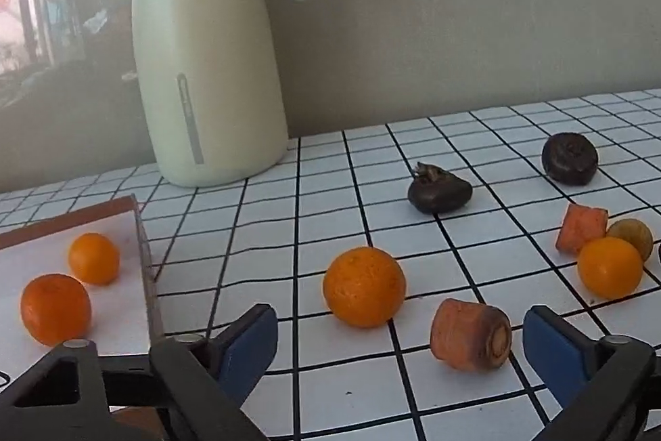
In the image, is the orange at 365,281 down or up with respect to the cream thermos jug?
down
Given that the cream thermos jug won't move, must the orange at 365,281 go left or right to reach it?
left
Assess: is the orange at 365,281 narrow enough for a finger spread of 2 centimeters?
nope
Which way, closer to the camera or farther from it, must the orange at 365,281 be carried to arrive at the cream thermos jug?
farther
